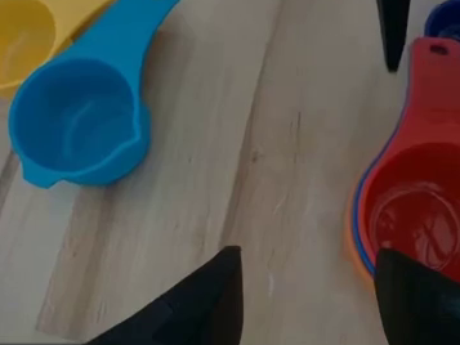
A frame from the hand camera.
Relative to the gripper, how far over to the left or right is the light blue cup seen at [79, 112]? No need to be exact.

Left: 5in

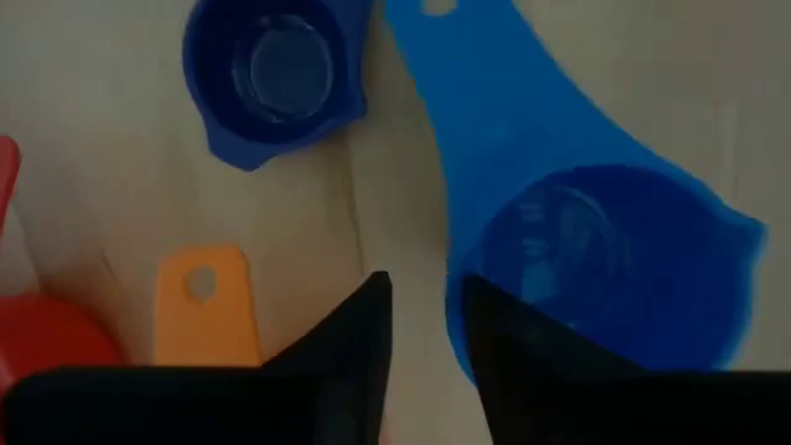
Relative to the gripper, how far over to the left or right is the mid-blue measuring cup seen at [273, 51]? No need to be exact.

Left: 2in

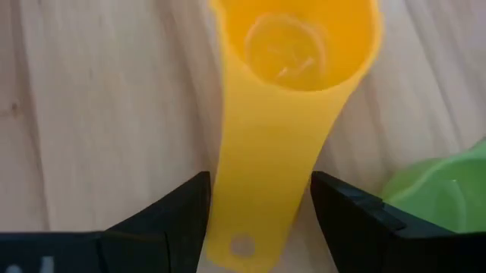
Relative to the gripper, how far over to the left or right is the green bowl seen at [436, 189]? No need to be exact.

Right: 3in

